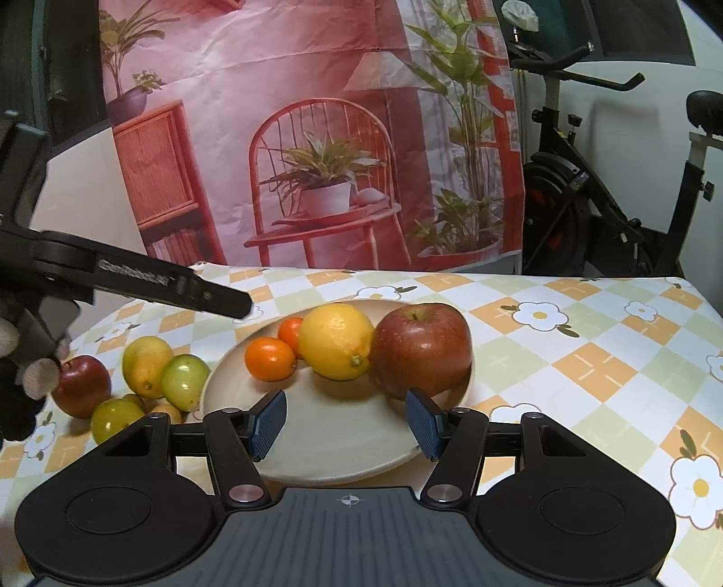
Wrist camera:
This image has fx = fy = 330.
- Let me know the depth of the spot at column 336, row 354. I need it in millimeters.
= 220
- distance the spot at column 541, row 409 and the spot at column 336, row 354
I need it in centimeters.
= 14.2
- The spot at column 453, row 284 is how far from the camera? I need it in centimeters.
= 37.6
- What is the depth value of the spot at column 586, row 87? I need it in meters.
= 0.842
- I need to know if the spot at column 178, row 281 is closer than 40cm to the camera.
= yes
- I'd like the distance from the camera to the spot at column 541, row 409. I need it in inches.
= 7.4
